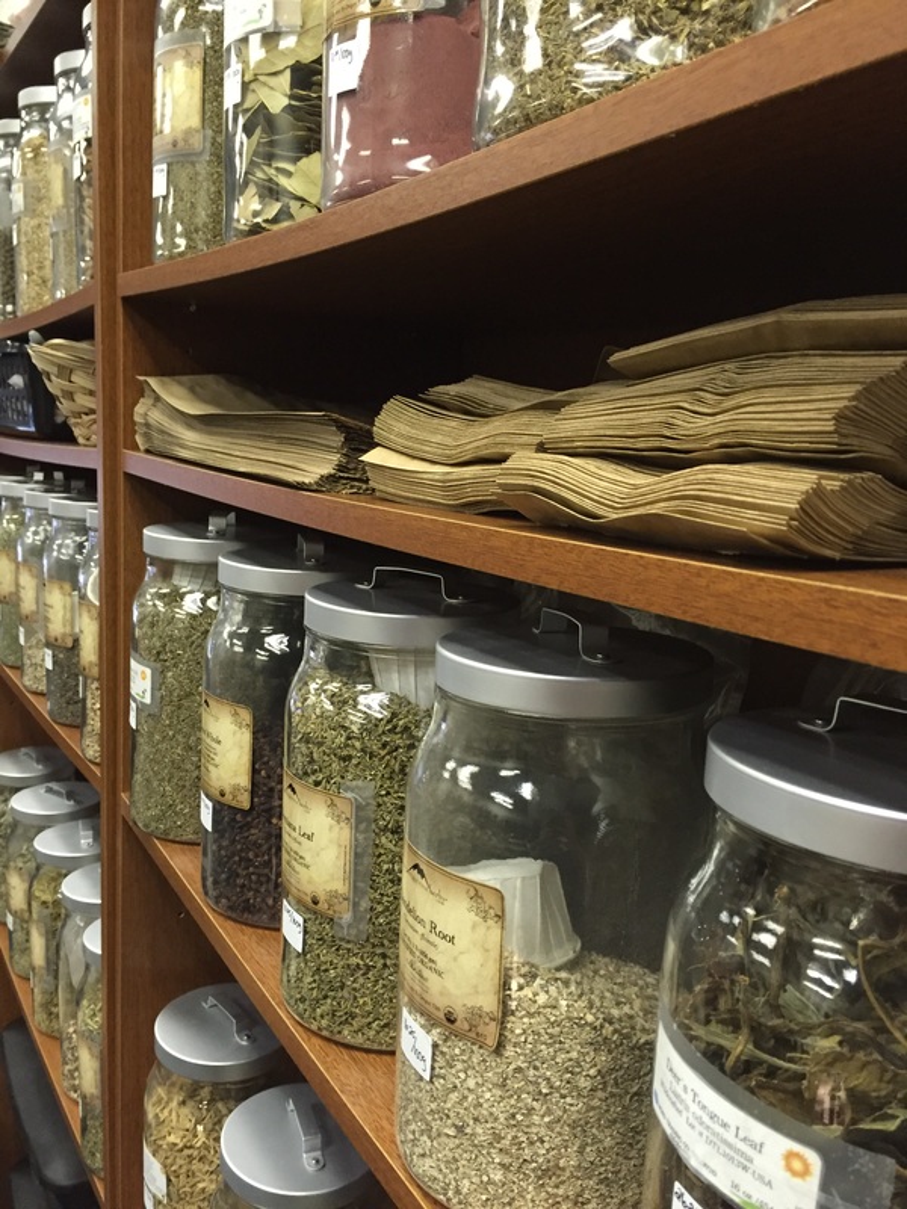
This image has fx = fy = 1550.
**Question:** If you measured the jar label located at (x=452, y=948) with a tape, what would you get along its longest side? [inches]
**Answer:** 3.8 in.

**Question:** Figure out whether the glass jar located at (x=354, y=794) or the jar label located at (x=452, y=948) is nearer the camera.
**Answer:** The jar label.

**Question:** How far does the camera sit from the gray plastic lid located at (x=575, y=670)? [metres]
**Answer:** 0.696 m.

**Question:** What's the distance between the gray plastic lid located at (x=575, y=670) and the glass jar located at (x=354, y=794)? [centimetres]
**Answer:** 17.3 cm.

